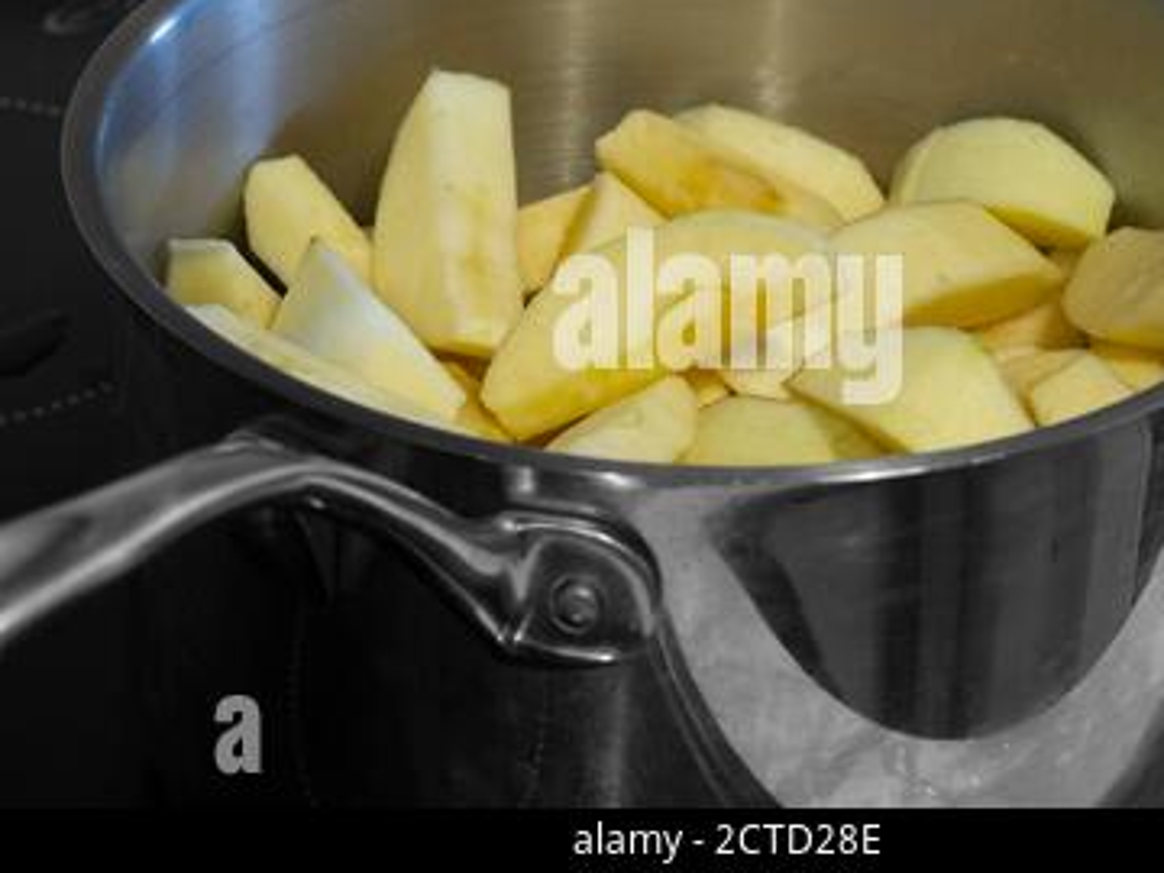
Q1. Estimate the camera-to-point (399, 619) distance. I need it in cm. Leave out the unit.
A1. 58.4

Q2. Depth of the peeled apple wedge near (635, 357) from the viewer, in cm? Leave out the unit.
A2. 65.0

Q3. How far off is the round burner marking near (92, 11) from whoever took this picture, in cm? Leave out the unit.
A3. 85.3

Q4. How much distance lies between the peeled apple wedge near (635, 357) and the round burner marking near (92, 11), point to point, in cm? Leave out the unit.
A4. 24.8

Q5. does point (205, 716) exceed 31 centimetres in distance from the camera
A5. Yes.

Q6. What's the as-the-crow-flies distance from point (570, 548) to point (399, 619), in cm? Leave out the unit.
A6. 3.6

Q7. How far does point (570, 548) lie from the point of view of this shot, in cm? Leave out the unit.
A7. 56.2

